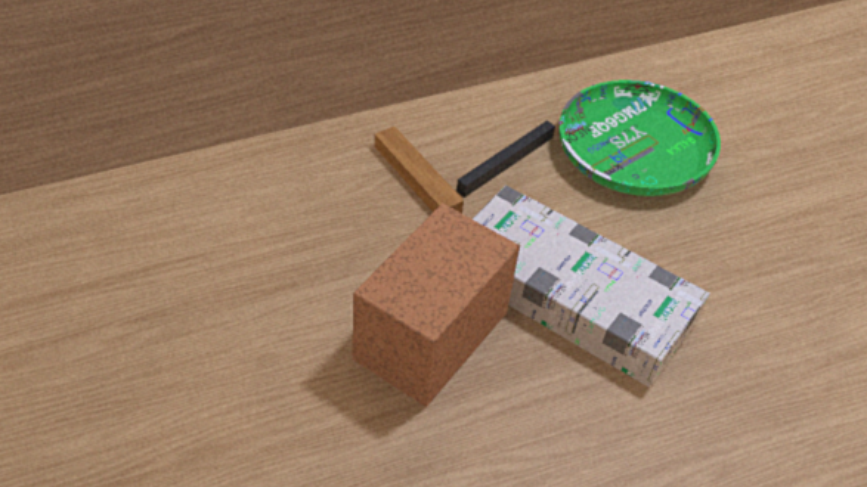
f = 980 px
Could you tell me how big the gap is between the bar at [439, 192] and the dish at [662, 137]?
Roughly 89 mm
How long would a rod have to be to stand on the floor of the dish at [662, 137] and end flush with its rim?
Roughly 16 mm
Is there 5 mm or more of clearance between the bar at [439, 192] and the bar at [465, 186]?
Yes
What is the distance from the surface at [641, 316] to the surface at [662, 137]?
Roughly 197 mm
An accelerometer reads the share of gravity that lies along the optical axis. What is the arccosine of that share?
Roughly 41°
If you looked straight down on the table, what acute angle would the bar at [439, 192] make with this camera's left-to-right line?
Roughly 56°
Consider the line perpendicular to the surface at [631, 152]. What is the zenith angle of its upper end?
Roughly 0°
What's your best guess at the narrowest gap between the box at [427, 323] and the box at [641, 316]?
Roughly 6 mm
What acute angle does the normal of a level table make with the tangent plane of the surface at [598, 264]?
Roughly 90°
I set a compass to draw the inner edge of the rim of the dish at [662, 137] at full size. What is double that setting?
Roughly 111 mm
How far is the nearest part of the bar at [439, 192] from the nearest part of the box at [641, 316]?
Roughly 22 mm
